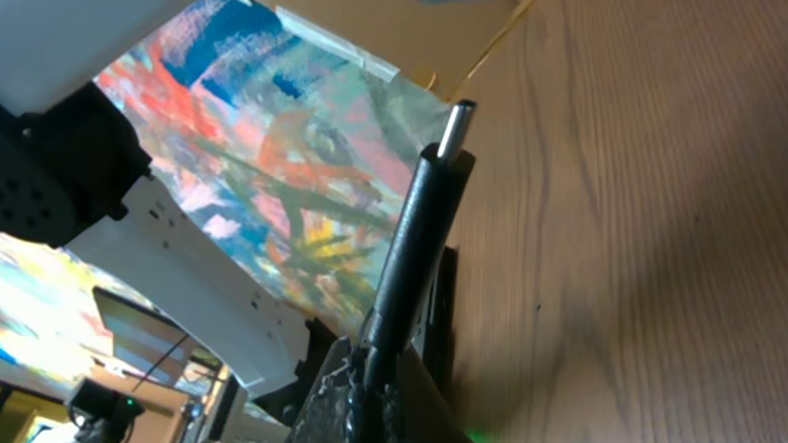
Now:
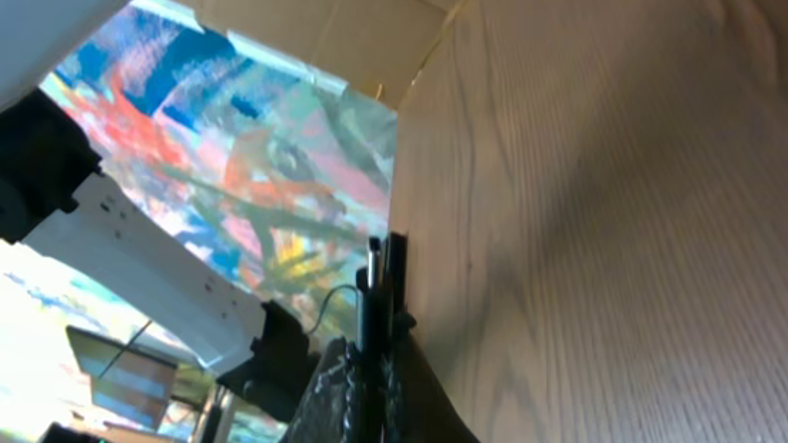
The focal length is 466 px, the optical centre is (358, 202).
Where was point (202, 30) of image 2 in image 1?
[249, 2]
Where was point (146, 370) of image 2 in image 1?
[167, 334]
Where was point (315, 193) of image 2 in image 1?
[351, 179]
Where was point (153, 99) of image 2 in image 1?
[193, 70]
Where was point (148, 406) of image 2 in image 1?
[166, 365]
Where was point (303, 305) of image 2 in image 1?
[327, 285]
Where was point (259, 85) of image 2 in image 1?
[304, 64]
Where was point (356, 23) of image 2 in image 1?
[416, 7]
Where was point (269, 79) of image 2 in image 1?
[315, 59]
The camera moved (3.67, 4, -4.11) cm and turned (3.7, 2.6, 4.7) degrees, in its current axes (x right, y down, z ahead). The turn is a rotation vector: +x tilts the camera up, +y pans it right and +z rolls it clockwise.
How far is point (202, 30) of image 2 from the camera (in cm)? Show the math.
Match in image 1: (249, 2)
Lens distortion: small
Corrected for the turn = (249, 2) rotated by (-3.7, -2.6, -4.7) degrees = (215, 45)
Parallax in y = 45 - 30 = 15 px
Pixels from centre = 45 - 202 = -157 px
Depth = (focal length * move down - pixels from centre * move ahead) / parallax = (466 * 4 - (-157) * (-4.11)) / 15 = (1864 - 645.27) / 15 = 1218.73 / 15 = 81.2 cm
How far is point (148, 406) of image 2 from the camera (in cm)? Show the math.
Match in image 1: (166, 365)
Lens distortion: small
Corrected for the turn = (166, 365) rotated by (-3.7, -2.6, -4.7) degrees = (151, 420)
Parallax in y = 420 - 406 = 14 px
Pixels from centre = 420 - 202 = 218 px
Depth = (focal length * move down - pixels from centre * move ahead) / parallax = (466 * 4 - 218 * (-4.11)) / 14 = (1864 - (-895.98)) / 14 = 2759.98 / 14 = 197.1 cm
